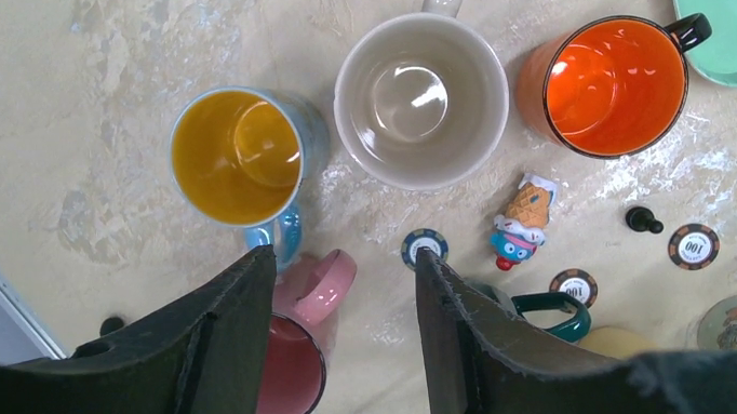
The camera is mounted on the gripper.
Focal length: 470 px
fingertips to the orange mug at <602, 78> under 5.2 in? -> no
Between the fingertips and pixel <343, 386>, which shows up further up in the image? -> the fingertips
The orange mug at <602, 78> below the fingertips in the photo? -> no
